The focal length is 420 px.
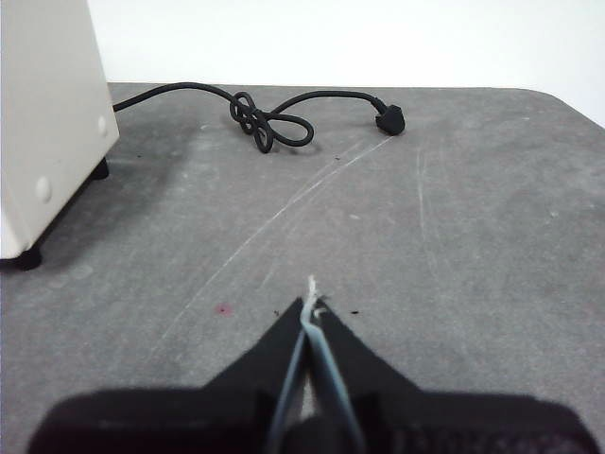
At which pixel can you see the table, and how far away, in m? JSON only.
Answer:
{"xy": [454, 236], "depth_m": 0.358}

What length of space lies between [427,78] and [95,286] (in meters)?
0.614

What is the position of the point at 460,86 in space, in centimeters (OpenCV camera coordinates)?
(25.5, -23.5, 72.4)

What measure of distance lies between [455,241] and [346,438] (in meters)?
0.299

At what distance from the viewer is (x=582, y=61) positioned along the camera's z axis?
2.270ft

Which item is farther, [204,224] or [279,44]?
[279,44]

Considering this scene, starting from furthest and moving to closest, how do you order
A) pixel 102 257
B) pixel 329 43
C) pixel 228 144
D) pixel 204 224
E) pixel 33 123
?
pixel 329 43, pixel 228 144, pixel 204 224, pixel 102 257, pixel 33 123

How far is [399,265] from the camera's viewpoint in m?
0.325

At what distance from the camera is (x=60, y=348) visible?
253 mm

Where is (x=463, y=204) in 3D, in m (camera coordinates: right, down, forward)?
(0.144, -0.020, 0.401)

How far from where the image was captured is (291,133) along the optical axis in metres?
0.536

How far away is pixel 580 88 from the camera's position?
28.30 inches

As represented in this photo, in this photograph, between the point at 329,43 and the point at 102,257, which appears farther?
the point at 329,43

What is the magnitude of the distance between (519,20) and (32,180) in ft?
2.272

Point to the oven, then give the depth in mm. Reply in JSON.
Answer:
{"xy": [46, 113], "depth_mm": 305}

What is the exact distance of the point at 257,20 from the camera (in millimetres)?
664

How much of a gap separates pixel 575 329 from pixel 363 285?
0.452 feet

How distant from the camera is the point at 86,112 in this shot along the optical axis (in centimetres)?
36.4

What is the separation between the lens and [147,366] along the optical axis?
245 millimetres
